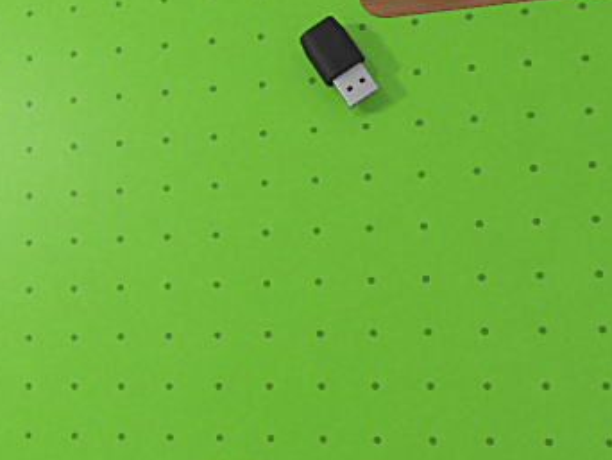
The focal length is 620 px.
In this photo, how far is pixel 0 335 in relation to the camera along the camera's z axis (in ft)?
0.767

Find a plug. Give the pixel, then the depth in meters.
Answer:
(339, 61), 0.235 meters

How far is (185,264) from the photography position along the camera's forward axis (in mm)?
236

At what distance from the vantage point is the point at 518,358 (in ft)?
0.750

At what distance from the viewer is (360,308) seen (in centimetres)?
23.2

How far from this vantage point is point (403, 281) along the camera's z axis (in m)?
0.233

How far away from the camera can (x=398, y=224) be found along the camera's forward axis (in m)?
0.236

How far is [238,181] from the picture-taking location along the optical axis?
0.788 feet

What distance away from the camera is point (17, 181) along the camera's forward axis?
243 mm

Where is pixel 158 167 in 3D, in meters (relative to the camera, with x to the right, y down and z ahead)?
(-0.059, -0.025, 0.242)
